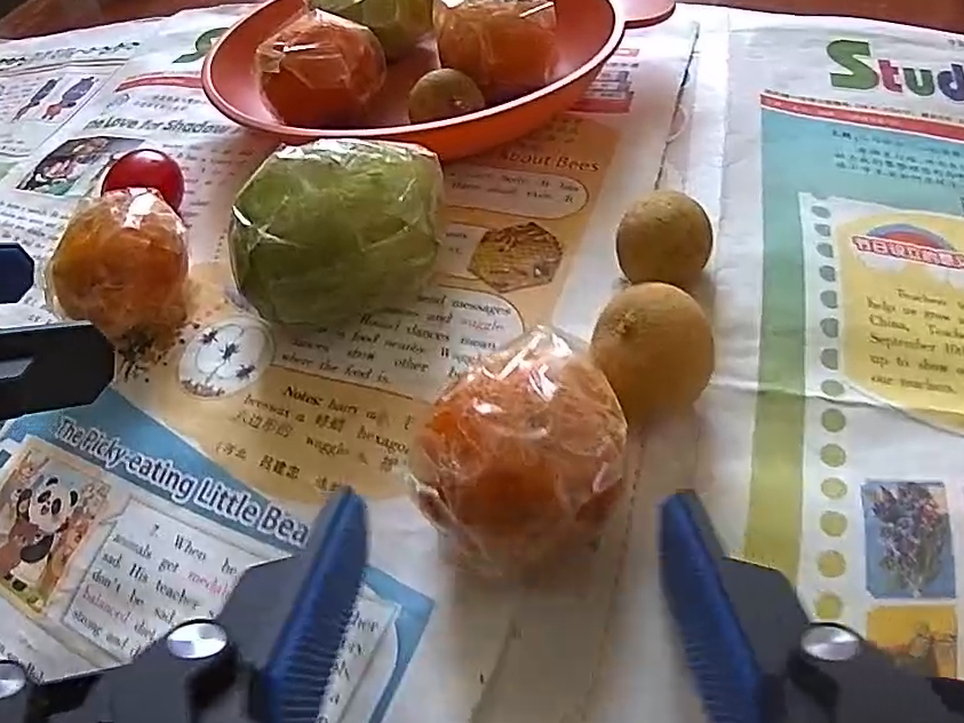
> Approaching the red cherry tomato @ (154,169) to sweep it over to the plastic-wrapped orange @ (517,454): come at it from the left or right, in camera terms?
left
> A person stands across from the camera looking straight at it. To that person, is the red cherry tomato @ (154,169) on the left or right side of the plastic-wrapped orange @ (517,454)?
right
